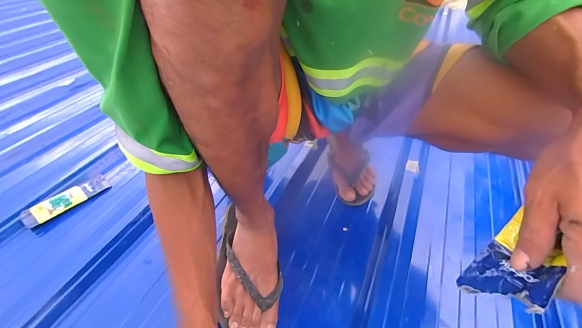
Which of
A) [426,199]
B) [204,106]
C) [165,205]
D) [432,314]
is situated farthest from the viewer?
[426,199]

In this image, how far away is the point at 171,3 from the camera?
0.161 m

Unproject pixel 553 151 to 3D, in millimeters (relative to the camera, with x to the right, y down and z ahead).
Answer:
(189, -9, 206)

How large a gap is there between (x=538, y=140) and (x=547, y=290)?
0.151 metres

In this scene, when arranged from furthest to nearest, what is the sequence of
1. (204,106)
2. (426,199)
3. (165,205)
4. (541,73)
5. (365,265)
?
1. (426,199)
2. (365,265)
3. (165,205)
4. (541,73)
5. (204,106)

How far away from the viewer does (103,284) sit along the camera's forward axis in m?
0.515

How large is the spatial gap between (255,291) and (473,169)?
0.570m

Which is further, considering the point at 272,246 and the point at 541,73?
the point at 272,246

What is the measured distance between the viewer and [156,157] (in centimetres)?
28.7

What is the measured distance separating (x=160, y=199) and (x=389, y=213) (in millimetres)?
440

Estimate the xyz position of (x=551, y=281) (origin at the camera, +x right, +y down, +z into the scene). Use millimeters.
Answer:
(187, 85, 206)

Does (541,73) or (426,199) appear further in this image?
(426,199)

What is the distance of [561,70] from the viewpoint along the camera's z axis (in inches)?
8.84

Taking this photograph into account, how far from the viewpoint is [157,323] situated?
45.9 centimetres

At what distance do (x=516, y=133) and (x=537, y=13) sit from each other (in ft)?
0.366

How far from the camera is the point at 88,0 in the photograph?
0.603 feet

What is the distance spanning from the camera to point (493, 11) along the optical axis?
298mm

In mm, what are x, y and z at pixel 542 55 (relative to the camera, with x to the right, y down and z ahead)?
(215, -92, 244)

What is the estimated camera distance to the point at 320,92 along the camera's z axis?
1.173ft

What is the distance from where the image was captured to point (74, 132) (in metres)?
0.899

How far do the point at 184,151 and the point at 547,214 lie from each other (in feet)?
0.997

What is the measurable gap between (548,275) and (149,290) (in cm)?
53.8

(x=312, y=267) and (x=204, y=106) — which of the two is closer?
(x=204, y=106)
